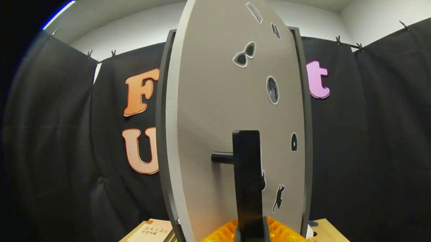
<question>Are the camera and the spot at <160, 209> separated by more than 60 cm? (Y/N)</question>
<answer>Y.</answer>
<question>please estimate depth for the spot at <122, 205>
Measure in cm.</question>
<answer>77.1 cm.</answer>
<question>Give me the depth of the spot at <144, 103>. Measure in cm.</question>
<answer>80.0 cm.</answer>
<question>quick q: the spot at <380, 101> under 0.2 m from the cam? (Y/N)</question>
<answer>N.</answer>
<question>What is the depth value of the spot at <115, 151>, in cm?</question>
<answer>81.6 cm.</answer>
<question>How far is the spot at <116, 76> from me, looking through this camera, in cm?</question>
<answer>87.5 cm.</answer>
